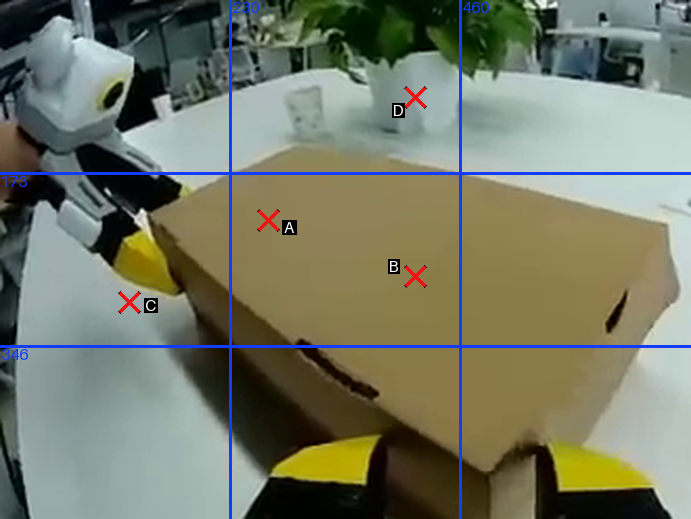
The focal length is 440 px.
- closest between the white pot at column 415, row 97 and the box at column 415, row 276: the box
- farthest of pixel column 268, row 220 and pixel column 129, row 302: pixel column 129, row 302
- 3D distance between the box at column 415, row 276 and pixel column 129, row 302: 330 mm
